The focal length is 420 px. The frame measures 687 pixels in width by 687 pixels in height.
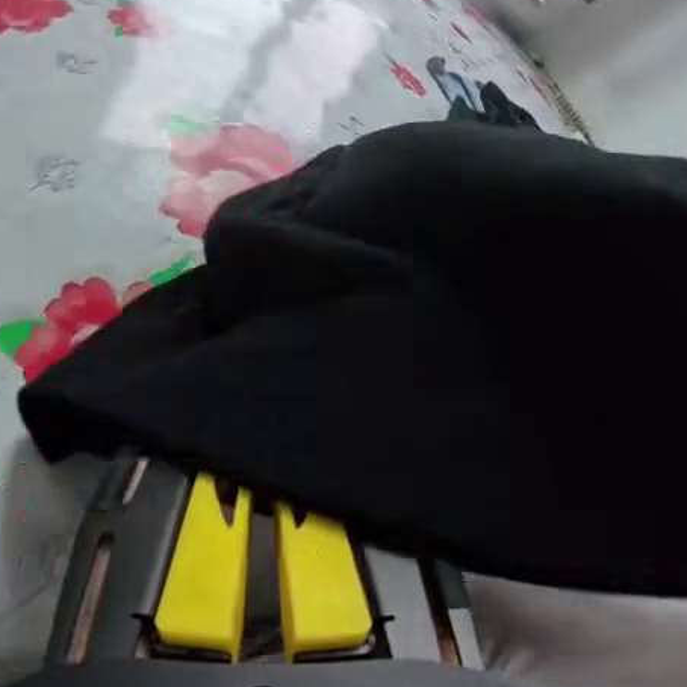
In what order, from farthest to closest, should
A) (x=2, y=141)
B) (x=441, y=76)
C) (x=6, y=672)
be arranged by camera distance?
(x=441, y=76) → (x=2, y=141) → (x=6, y=672)

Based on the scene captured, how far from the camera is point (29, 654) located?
0.156 meters

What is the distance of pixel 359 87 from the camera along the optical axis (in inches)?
22.15

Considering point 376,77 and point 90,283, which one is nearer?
point 90,283

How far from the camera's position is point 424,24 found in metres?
0.901

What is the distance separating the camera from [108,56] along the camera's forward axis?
0.318 m

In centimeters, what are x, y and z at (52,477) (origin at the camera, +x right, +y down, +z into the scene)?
(-16.7, 7.6, 20.0)

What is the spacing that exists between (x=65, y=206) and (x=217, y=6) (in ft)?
1.289

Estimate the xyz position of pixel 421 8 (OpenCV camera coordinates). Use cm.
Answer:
(24.6, -91.0, 96.6)

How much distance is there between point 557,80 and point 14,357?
91.45 inches

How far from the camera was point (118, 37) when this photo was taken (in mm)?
333

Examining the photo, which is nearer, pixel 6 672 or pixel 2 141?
pixel 6 672

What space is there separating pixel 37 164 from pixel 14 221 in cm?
5.5

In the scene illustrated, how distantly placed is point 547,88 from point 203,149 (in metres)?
1.908

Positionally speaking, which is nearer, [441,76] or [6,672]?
[6,672]

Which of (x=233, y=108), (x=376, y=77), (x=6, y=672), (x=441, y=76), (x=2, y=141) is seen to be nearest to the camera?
(x=6, y=672)

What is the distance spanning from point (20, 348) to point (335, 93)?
0.492m

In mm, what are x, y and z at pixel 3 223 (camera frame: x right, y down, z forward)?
(-226, -88, 224)

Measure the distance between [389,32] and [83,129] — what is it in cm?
70.1

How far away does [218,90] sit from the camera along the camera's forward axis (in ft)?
1.277

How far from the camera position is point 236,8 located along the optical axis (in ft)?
1.530

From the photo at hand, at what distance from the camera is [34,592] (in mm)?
169

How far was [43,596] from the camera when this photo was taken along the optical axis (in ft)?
0.564
